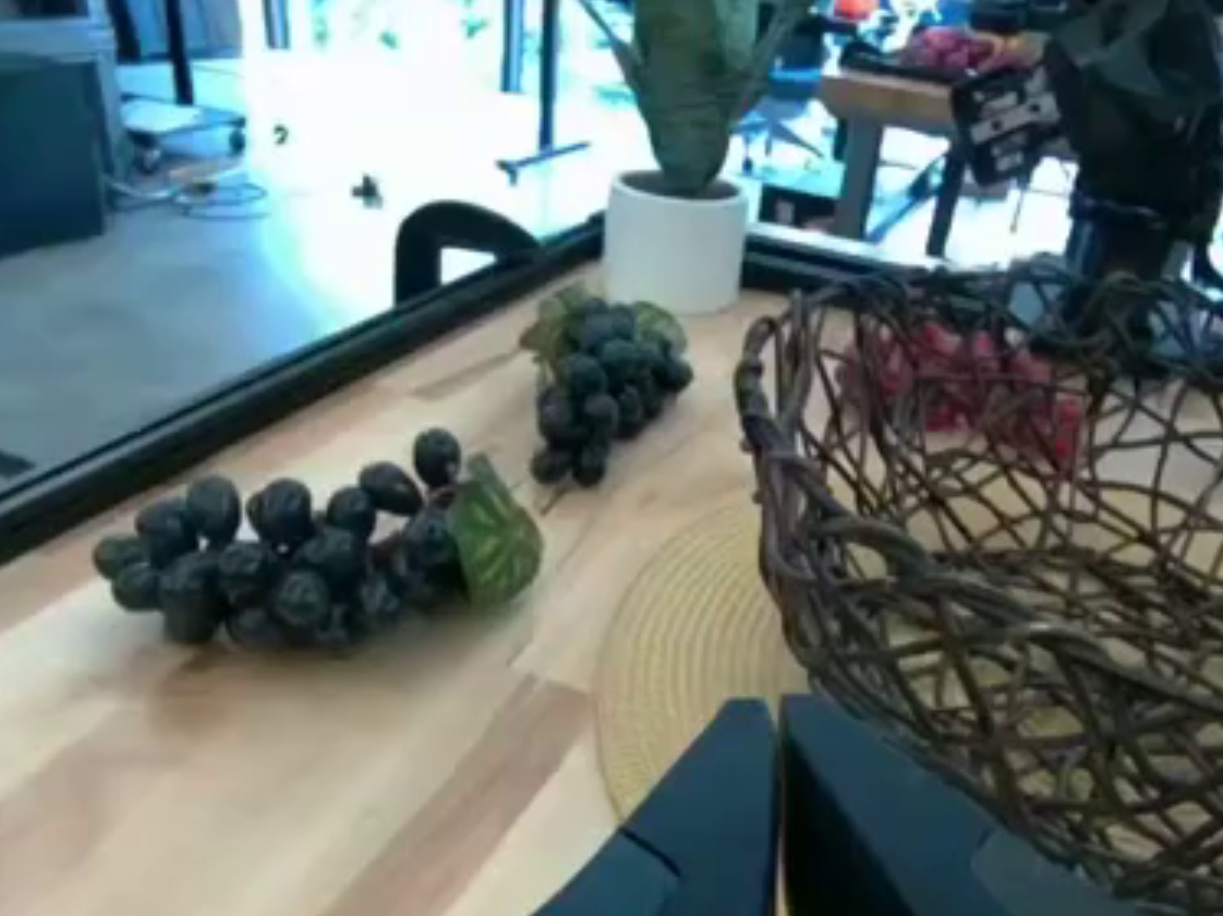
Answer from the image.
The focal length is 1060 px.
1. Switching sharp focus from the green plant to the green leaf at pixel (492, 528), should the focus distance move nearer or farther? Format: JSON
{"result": "nearer"}
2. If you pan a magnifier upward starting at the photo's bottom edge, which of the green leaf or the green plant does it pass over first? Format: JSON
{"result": "the green leaf"}
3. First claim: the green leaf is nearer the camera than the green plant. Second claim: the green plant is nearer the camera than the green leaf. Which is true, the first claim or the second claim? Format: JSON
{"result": "the first claim"}
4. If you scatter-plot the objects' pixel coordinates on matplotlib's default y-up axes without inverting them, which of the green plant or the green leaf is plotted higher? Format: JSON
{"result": "the green leaf"}
